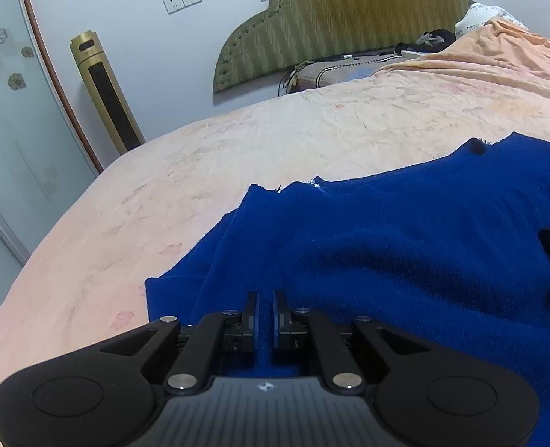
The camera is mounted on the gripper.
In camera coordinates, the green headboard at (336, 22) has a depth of forty-five inches.
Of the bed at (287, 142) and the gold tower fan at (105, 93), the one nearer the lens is the bed.
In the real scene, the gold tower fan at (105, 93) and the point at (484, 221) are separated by fifty inches, point to point.
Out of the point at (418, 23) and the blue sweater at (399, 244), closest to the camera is the blue sweater at (399, 244).
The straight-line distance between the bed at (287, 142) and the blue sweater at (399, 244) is eleven inches.
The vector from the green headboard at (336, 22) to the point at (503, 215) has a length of fifty-seven inches.
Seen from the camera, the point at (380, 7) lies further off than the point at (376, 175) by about thirty-four inches.
